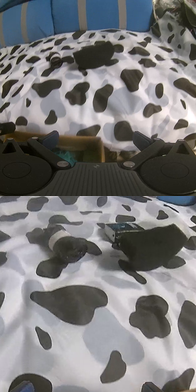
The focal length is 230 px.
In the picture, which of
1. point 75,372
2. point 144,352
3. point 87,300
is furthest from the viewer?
point 87,300

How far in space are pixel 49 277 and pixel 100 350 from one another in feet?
0.468

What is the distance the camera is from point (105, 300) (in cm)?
32.7

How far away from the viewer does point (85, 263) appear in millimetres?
385

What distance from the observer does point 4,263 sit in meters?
0.339

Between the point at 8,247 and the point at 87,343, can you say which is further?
the point at 8,247

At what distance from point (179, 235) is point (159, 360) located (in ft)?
0.757

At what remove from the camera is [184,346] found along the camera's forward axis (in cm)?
30.7

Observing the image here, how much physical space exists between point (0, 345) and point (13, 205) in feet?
1.240

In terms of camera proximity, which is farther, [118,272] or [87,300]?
[118,272]

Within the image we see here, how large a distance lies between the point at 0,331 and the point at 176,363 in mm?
232

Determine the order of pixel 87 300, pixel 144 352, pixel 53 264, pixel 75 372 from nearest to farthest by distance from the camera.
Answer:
pixel 75 372 → pixel 144 352 → pixel 87 300 → pixel 53 264

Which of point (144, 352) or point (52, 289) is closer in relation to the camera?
point (144, 352)

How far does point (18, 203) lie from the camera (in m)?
0.501

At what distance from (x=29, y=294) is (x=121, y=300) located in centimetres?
13.1

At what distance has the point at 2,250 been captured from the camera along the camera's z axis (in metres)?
0.372

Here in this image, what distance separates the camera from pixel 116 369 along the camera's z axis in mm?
269

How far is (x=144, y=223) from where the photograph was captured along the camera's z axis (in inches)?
21.18

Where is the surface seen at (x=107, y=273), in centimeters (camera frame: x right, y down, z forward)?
(1.5, -3.3, 37.3)

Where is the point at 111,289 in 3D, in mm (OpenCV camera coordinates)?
(20, -8, 345)

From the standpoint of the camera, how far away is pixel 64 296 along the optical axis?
0.317m

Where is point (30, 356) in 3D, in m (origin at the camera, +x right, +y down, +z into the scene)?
(-0.076, 0.070, 0.245)

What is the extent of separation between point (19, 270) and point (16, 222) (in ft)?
0.550
